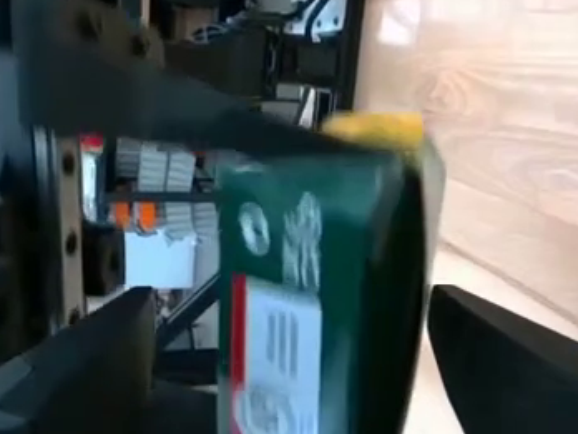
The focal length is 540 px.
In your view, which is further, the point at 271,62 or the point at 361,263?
the point at 271,62

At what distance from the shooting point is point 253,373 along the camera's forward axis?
9.0 cm

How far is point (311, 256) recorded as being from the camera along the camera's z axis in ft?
0.269

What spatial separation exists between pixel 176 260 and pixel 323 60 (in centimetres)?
482.8

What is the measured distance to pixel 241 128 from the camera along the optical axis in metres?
0.109

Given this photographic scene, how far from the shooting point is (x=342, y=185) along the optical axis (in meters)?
0.082

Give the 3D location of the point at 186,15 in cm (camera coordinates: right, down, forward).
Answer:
(-81.2, -158.4, 416.6)

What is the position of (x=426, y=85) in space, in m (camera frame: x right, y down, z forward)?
(0.111, -0.108, 0.452)

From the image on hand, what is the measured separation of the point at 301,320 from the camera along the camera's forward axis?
85 millimetres

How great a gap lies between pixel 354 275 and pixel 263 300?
1.6cm

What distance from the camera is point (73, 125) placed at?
0.103 meters

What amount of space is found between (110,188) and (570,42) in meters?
2.541

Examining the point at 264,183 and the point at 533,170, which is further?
the point at 533,170

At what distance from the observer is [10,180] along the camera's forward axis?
120 millimetres

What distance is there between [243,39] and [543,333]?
1.599ft

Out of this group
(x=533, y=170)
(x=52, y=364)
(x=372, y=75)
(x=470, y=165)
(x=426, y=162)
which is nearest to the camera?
(x=52, y=364)

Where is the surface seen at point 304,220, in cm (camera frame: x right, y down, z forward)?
(0.2, 0.1, 8.2)

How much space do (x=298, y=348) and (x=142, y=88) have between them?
6.1 centimetres

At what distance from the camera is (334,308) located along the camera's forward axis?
82 mm

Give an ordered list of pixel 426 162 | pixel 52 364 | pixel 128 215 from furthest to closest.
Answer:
pixel 128 215, pixel 426 162, pixel 52 364

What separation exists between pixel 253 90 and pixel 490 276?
298 millimetres

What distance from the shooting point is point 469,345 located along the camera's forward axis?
9.3 cm

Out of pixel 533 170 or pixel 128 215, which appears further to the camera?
pixel 128 215
